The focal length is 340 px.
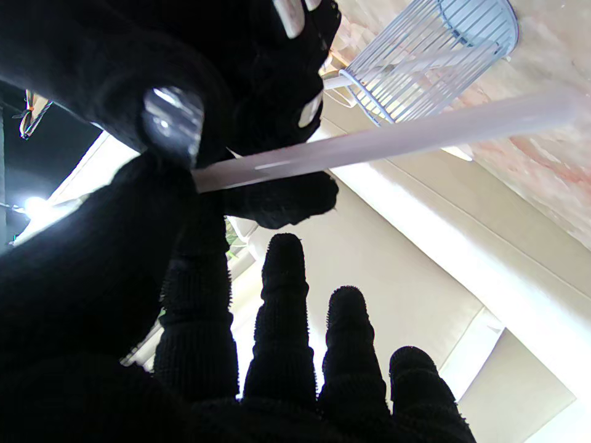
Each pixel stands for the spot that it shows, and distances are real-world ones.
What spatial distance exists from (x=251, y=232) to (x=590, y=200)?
50.3 cm

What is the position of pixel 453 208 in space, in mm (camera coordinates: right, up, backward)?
(231, 19, -520)

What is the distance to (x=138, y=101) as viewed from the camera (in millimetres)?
73

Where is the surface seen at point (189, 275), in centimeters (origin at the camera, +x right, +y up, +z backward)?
(-3.5, -1.8, -10.7)

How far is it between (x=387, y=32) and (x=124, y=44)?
255 millimetres

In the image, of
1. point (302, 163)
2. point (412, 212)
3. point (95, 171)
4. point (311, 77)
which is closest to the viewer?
point (302, 163)

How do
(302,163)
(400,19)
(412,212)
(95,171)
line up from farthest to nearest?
1. (95,171)
2. (412,212)
3. (400,19)
4. (302,163)

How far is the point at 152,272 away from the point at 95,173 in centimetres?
113.8

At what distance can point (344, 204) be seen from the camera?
0.611 meters

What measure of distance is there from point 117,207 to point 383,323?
0.495 metres

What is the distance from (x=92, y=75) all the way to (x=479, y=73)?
28.3 centimetres

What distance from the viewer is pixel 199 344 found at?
99 mm

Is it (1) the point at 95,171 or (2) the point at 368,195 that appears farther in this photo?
(1) the point at 95,171

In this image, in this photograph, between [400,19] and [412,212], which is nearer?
[400,19]

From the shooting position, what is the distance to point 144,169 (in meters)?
0.077

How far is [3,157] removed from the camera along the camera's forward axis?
375.4 cm

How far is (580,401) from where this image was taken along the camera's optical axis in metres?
0.393

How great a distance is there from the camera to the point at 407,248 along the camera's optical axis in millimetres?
537

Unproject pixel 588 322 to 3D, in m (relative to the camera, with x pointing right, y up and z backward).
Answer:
(0.335, -0.116, -0.412)

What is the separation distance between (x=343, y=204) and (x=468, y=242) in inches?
8.10

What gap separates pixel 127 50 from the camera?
0.237 feet

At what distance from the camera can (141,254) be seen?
2.49 inches

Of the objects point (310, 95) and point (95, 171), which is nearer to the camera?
point (310, 95)
